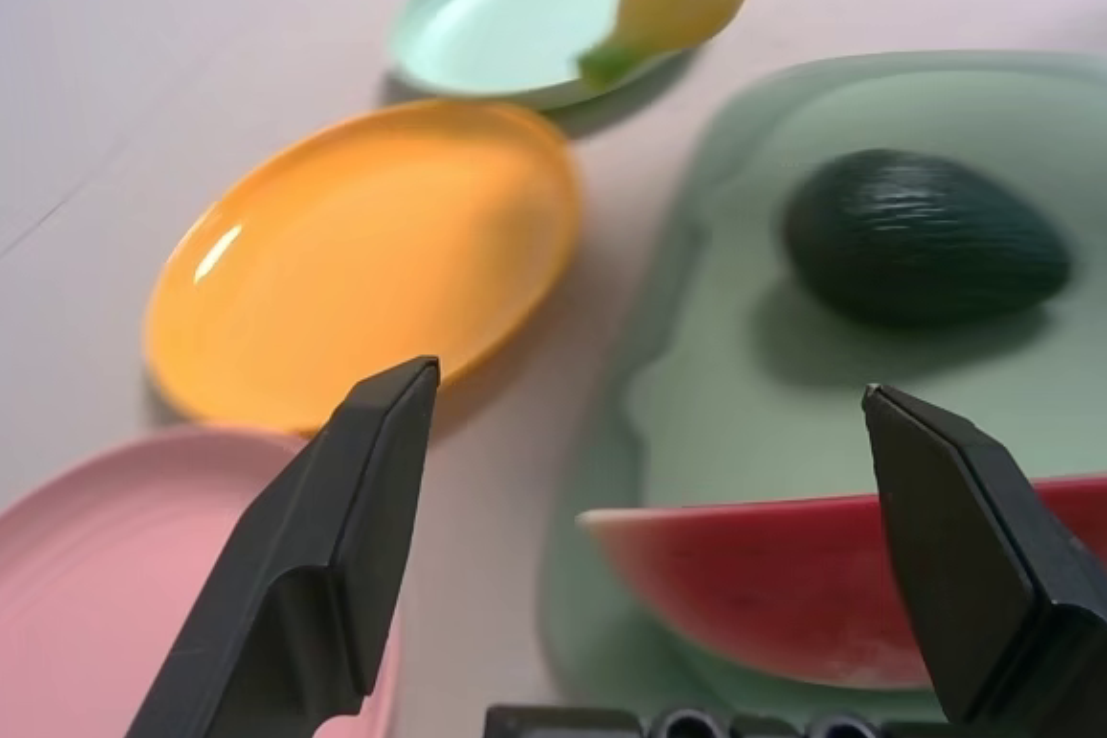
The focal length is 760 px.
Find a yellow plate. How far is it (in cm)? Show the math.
Pixel: (405, 234)
Opposite edges: (146, 343), (578, 185)
Size in the image = √((578 - 146)² + (343 - 185)²) = 460 px
Actual size ≈ 19.2 cm
Depth = focal length · actual size / size in the image = 760 · 19.2 / 460 = 31.7 cm
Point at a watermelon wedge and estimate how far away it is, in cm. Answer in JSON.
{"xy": [784, 585], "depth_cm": 15.5}
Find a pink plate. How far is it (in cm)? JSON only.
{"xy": [94, 566], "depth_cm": 26.8}
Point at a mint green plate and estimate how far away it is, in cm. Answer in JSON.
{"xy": [736, 378], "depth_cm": 26.7}
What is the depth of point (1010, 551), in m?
0.08
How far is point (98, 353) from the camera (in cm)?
35.7
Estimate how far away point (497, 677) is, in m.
0.21
